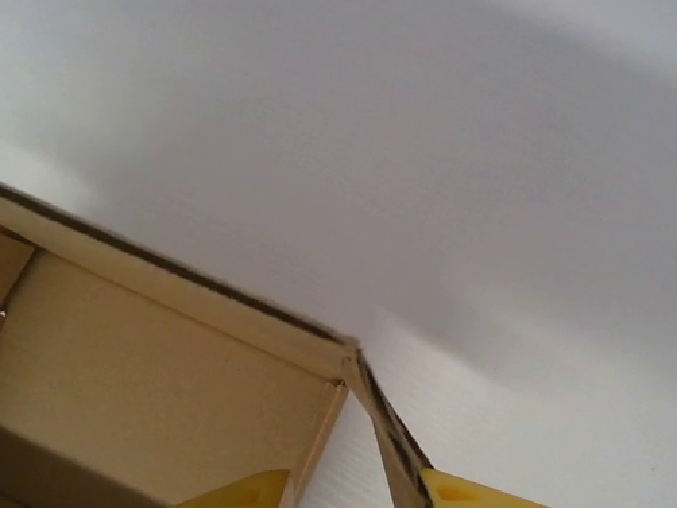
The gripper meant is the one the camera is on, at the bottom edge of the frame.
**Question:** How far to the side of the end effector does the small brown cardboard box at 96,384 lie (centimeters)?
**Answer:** Approximately 10.5 cm to the left.

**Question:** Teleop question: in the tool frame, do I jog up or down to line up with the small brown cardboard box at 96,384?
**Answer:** It's down in the gripper's frame.

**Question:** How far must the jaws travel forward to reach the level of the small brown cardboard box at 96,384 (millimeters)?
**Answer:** About 114 mm, forward only.

